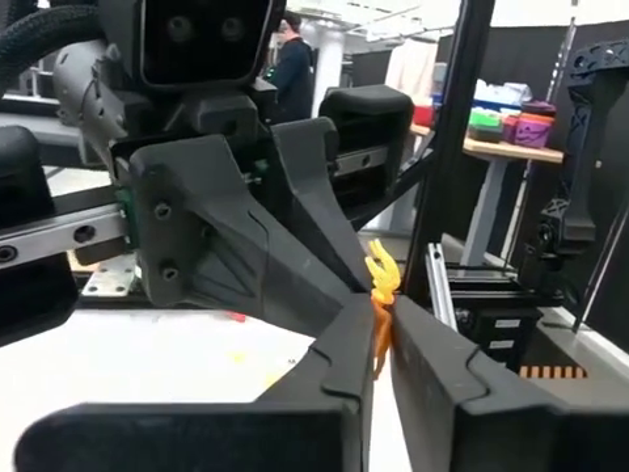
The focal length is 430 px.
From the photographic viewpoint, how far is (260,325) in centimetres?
53.3

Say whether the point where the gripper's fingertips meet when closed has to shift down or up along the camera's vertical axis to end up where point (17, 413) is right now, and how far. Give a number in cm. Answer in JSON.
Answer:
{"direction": "down", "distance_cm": 12.8}

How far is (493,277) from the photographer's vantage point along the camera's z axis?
73.5 centimetres

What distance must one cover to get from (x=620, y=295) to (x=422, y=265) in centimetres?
215.6

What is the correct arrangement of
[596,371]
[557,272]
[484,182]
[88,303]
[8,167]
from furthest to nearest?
[484,182] > [596,371] > [557,272] > [88,303] > [8,167]

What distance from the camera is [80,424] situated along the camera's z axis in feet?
0.118

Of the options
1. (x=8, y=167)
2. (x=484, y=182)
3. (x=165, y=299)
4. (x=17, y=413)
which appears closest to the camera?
(x=8, y=167)

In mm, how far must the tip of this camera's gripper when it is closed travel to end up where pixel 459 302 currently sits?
583

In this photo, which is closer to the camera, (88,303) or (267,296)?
(267,296)

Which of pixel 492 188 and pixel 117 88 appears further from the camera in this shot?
pixel 492 188

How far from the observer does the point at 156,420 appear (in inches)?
1.40

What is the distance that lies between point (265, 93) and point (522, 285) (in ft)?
2.210

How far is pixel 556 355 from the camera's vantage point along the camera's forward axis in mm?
2100

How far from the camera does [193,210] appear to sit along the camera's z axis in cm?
13.0

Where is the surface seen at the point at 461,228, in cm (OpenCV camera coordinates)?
(100.4, -4.9, 282.6)

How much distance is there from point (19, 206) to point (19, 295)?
0.031 metres

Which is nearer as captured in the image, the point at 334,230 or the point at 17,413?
the point at 334,230

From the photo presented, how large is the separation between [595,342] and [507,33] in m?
2.055

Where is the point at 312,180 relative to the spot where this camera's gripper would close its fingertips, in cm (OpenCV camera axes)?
(-1.8, -3.9, 3.8)

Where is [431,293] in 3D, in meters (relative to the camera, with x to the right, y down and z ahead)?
(0.163, 0.079, 0.579)

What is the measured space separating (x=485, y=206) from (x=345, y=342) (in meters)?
2.386

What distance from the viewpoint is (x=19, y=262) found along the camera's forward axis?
12.8cm

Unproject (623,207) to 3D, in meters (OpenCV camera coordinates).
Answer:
(1.638, -0.150, 2.131)

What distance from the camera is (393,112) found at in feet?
0.621

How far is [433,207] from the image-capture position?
0.578 metres

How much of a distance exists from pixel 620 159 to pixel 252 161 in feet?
8.626

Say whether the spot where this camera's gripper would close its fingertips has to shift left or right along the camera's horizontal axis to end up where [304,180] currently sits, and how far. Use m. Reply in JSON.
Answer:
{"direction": "left", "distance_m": 0.021}
